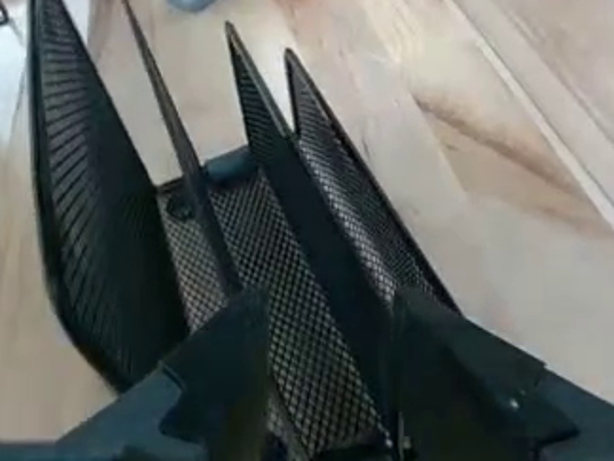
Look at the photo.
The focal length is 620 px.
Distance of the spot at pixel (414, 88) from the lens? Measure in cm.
32.7 centimetres
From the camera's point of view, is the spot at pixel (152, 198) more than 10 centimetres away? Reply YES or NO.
YES
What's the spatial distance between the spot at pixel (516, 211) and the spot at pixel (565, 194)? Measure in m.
0.023 metres
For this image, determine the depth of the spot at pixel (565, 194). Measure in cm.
26.8 centimetres
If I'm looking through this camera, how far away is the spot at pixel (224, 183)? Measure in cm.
30.5 centimetres
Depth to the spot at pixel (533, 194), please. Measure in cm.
27.1 centimetres
